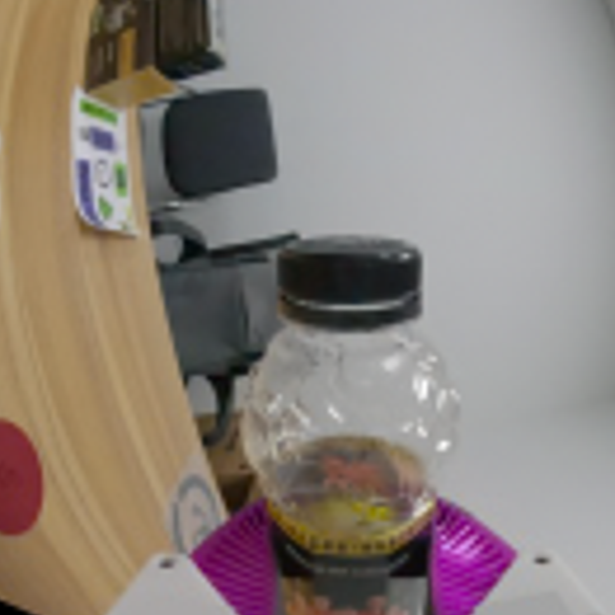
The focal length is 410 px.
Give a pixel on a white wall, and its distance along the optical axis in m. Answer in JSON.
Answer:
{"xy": [532, 147], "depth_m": 1.512}

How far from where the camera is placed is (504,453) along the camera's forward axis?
1.59 meters

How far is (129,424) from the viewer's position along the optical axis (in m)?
0.45

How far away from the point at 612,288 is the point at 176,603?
2.19 m

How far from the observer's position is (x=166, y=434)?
543 mm

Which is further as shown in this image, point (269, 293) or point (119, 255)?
point (269, 293)

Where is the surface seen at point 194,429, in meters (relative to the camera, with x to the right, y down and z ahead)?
(-0.191, 0.198, 0.644)

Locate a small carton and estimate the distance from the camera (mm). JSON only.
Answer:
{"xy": [100, 161], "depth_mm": 449}

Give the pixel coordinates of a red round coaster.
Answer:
(7, 476)

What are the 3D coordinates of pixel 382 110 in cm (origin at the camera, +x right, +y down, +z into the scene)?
(28.6, -81.9, 153.5)

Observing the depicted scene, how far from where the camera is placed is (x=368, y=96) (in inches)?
59.98

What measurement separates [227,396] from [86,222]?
94.3cm

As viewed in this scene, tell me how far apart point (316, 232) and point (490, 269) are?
76.5 cm

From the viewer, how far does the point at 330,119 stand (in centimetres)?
155.9

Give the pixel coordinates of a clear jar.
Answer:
(349,453)

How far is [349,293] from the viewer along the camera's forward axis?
3.43 inches

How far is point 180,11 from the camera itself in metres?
0.38

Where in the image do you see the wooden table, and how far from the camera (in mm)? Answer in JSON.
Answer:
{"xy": [39, 241], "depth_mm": 330}

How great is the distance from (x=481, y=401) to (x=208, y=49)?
1.84 m

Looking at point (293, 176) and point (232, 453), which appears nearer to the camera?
point (232, 453)

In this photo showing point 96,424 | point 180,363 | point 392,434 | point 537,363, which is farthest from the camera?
point 537,363

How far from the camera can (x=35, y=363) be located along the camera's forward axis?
12.07 inches
